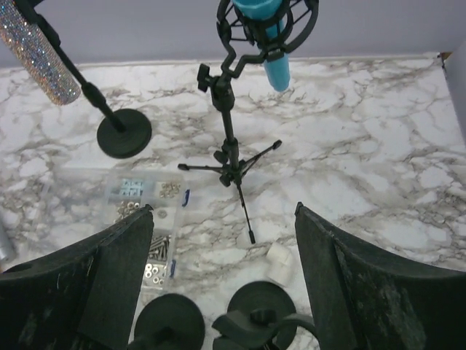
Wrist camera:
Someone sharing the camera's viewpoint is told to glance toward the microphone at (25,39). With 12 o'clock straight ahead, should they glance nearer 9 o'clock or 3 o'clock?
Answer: 9 o'clock
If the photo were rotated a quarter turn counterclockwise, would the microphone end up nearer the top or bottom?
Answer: bottom
